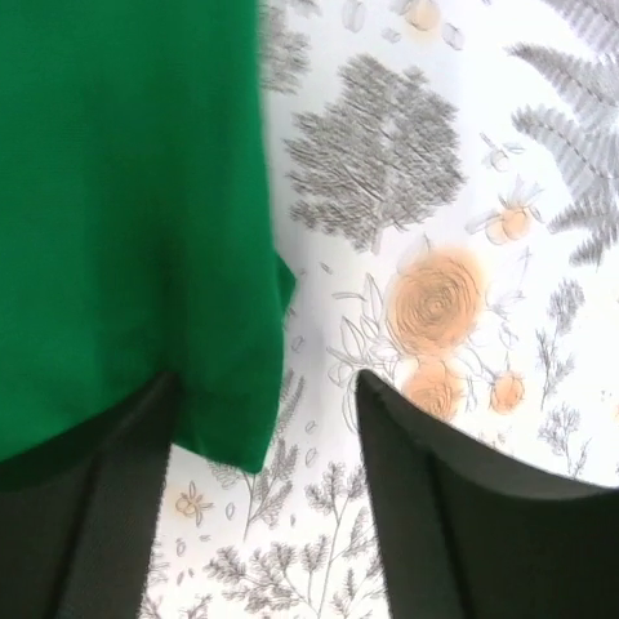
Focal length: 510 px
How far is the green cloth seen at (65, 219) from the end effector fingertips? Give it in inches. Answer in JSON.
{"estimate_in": 3}
